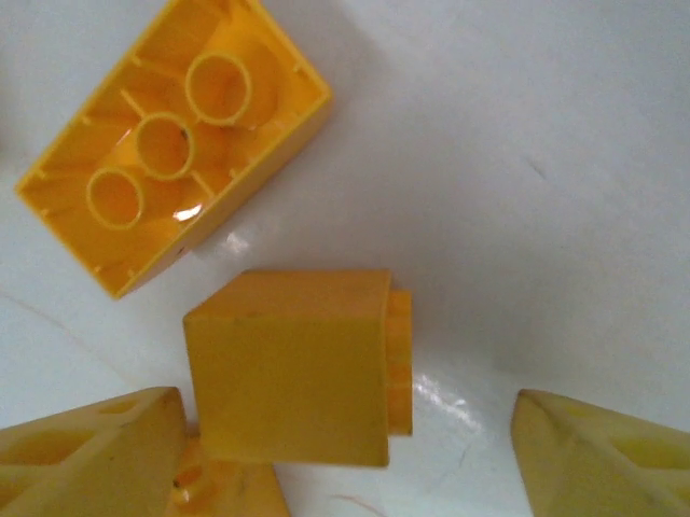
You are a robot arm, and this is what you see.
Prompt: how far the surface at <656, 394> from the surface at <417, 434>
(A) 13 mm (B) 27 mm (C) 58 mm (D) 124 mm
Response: C

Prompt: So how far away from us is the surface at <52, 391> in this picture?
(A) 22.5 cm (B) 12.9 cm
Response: B

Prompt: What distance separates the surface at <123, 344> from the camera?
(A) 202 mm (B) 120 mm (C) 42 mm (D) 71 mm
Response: B

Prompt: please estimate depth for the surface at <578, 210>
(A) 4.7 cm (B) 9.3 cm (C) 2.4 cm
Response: B

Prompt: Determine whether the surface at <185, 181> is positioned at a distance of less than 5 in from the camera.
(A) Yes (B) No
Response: A

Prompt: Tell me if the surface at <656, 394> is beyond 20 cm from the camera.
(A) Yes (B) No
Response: B

